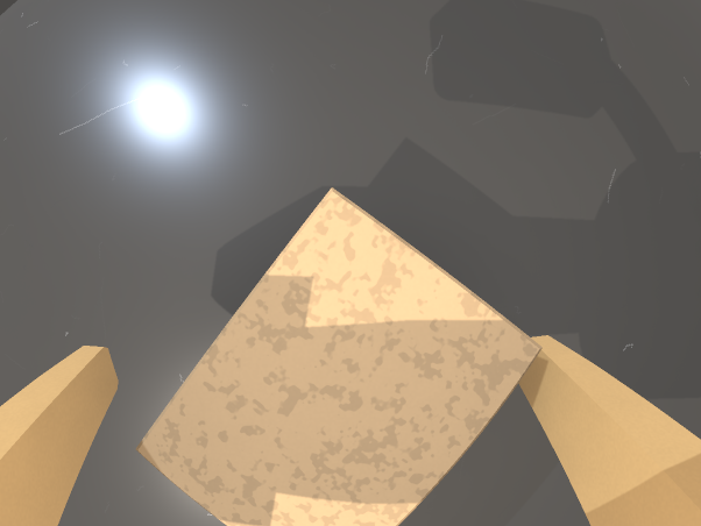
Please report the distance between the lens and the surface at (682, 403).
[1] 0.08 meters
[2] 0.25 meters
[3] 0.45 meters
[4] 0.14 meters
=> [4] 0.14 meters
The surface at (498, 234) or the box at (338, 391): which one is nearer the camera?
[1] the surface at (498, 234)
[2] the box at (338, 391)
=> [2] the box at (338, 391)
How far is the surface at (318, 33) from me, looking through this camera?
[1] 0.06 meters
[2] 0.09 meters
[3] 0.04 meters
[4] 0.15 meters
=> [4] 0.15 meters
Please report the distance between the lens and the surface at (290, 128).
[1] 0.07 meters
[2] 0.05 meters
[3] 0.15 meters
[4] 0.11 meters
=> [3] 0.15 meters
Quick check: how far is the box at (338, 391) from the surface at (524, 116)?
[1] 0.14 meters
[2] 0.26 meters
[3] 0.04 meters
[4] 0.07 meters
=> [1] 0.14 meters
I need the actual distance from the surface at (318, 33) to the surface at (682, 403), not the on-screen one.
[1] 0.24 meters
[2] 0.37 meters
[3] 0.57 meters
=> [1] 0.24 meters
please estimate depth for the surface at (677, 353)
[1] 0.25 meters
[2] 0.46 meters
[3] 0.84 meters
[4] 0.14 meters
=> [4] 0.14 meters
